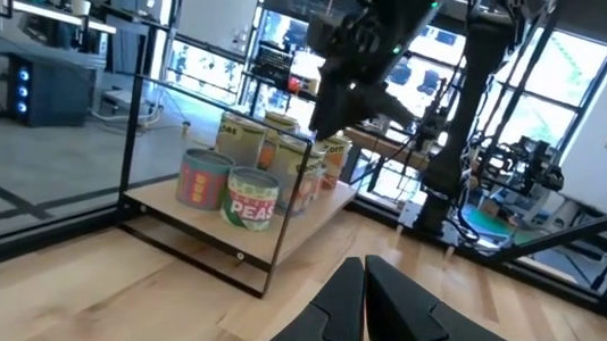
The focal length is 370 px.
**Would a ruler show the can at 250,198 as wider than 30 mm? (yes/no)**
Yes

